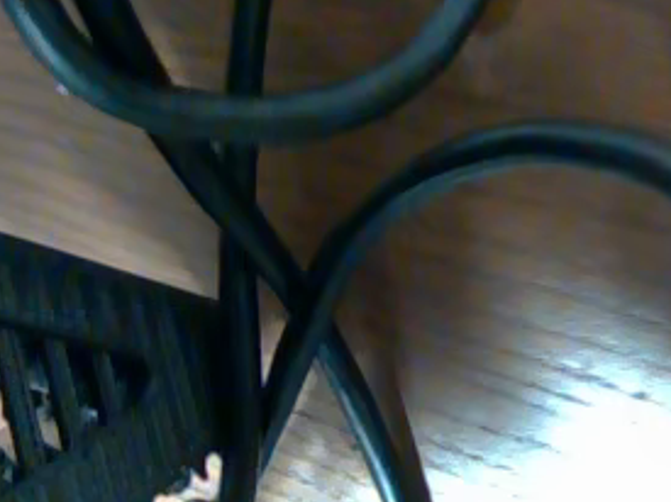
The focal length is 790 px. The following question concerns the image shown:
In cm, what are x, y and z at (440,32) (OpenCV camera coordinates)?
(1.2, -2.5, 9.1)

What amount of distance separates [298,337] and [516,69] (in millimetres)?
45

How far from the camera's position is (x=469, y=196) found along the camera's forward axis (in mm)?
97

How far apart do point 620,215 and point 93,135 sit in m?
0.079

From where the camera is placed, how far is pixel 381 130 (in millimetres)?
101

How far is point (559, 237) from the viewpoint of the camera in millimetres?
92

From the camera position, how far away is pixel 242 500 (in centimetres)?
11.0

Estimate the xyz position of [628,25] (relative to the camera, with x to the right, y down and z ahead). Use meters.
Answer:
(0.032, -0.024, 0.084)

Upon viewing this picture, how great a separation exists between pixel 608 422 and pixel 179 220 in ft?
0.221

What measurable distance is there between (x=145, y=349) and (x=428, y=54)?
47 millimetres

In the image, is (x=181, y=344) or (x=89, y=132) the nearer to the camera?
(x=181, y=344)

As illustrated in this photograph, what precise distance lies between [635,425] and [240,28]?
71 mm

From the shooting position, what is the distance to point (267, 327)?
0.376 ft

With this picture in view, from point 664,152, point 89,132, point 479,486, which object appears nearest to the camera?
point 664,152

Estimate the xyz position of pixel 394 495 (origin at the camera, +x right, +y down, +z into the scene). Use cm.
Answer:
(0.8, 3.5, 10.9)

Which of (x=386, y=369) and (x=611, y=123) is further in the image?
(x=386, y=369)

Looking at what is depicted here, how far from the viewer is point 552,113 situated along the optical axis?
0.294 feet

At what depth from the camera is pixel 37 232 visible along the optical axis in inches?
5.36

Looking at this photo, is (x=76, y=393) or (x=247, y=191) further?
(x=247, y=191)

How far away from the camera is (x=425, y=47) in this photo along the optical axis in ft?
0.303

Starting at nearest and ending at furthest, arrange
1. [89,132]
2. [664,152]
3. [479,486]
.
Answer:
[664,152] < [479,486] < [89,132]

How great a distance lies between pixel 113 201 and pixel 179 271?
15 mm

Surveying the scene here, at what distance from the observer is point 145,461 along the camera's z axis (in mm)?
91
